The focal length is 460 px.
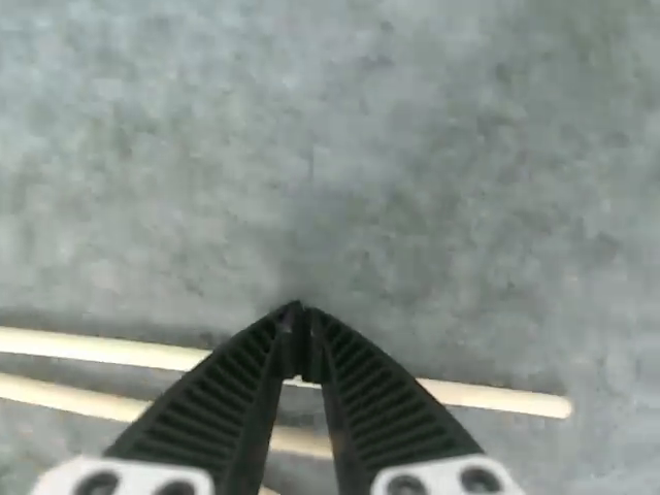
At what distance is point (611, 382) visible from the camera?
12.3 cm

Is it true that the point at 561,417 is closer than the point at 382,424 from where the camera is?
No

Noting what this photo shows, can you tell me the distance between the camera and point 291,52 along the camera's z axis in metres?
0.094

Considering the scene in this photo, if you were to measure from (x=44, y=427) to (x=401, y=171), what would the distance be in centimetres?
10.9

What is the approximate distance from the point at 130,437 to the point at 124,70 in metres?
0.071

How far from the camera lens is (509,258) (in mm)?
110

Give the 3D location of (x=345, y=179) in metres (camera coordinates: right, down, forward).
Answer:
(0.001, -0.015, 0.102)

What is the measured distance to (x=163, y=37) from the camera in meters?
0.093

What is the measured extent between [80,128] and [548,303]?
11.3 centimetres

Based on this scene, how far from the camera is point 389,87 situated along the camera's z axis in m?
0.097

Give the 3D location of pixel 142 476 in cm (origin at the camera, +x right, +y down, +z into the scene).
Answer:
(-3.1, 3.5, 7.2)

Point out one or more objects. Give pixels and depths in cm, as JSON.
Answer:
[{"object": "chopstick", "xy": [485, 394], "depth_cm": 12.0}]

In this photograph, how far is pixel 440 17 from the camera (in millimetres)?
94

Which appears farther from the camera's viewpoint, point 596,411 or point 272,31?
point 596,411

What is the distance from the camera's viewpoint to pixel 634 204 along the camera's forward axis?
108 millimetres

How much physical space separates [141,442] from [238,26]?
0.263ft

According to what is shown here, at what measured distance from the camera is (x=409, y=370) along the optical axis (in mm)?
118
